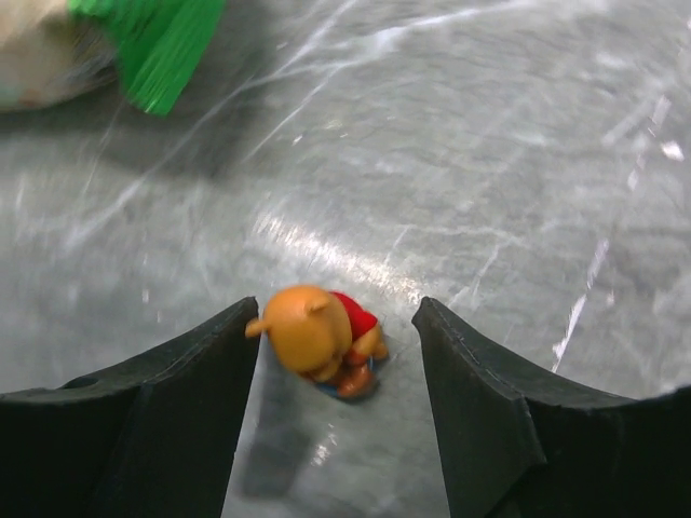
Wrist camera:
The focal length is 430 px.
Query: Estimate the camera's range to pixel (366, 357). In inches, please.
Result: About 5.2 inches.
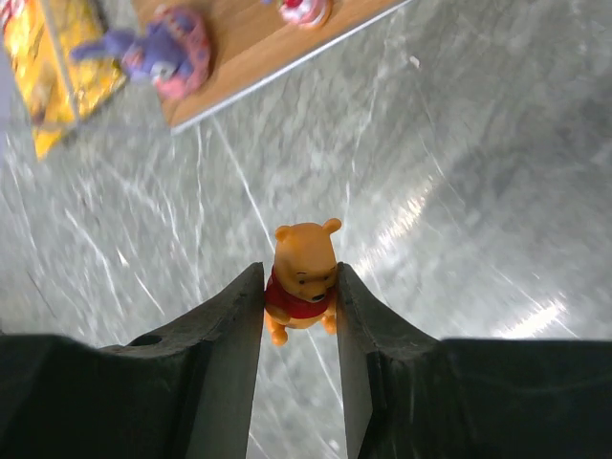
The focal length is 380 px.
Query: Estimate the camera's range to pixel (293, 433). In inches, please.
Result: About 13.0 inches.
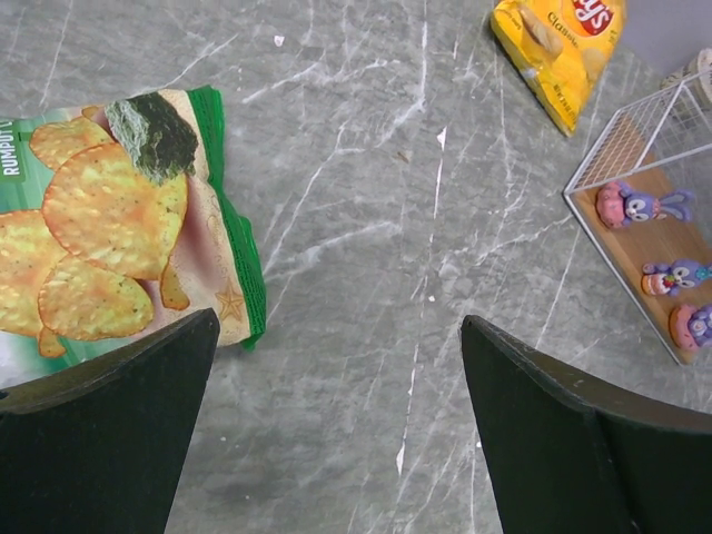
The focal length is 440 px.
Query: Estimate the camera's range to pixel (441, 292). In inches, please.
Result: About 15.9 inches.
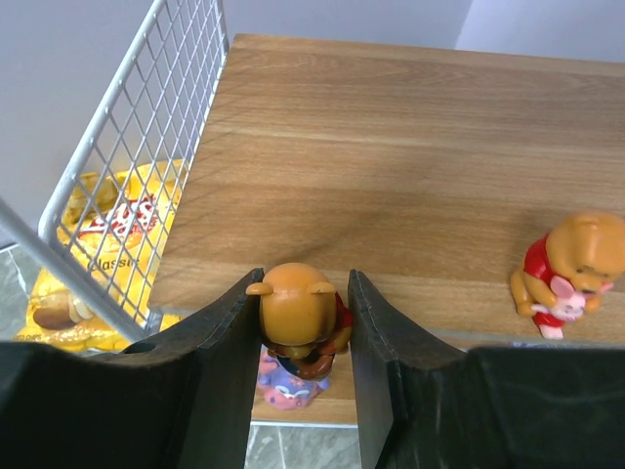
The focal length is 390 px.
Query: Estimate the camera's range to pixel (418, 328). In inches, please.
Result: About 3.5 inches.
